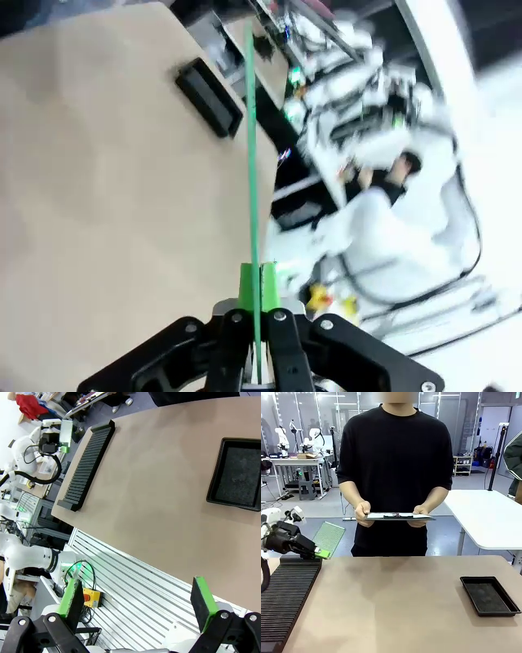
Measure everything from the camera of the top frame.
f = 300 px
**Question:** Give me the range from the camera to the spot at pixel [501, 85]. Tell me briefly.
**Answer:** Estimated at 2.68 m.

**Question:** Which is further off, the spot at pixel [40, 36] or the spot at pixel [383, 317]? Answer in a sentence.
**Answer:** That's the spot at pixel [383, 317].

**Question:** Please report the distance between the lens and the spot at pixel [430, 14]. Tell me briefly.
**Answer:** Around 2.68 m.

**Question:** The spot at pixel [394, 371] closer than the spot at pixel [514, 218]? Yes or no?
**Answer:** Yes

